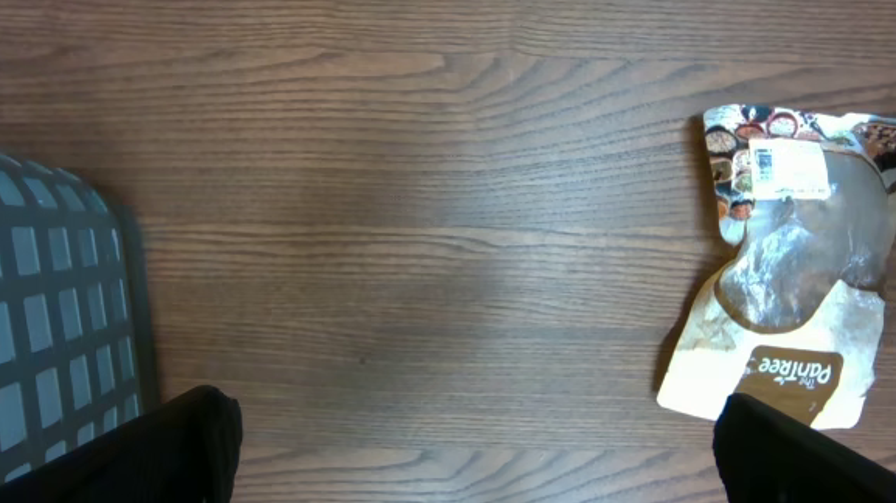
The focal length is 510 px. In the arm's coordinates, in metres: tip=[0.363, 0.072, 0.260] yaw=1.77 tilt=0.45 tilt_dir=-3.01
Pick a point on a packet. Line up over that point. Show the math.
Packet: pixel (778, 339)
Spot straight below the gripper: (460, 279)
Offset right in the picture ≈ 0.213 m
Offset up in the picture ≈ -0.036 m
Picture right, in the arm's axes = (cos(yaw), sin(yaw)) = (cos(1.77), sin(1.77)) = (-0.198, 0.980)
Picture up, in the arm's axes = (-sin(yaw), cos(yaw)) = (-0.980, -0.198)
Move = offset right * picture right + offset up * picture up = 0.213 * (-0.198, 0.980) + (-0.036) * (-0.980, -0.198) = (-0.007, 0.216) m
Target = tip + move = (0.363, 0.072) + (-0.007, 0.216) = (0.356, 0.288) m
Distance to move = sqrt((-0.007)^2 + 0.216^2) = 0.216 m
Lined up before the move (within 0.02 m)? 0.216 >= 0.02, so no
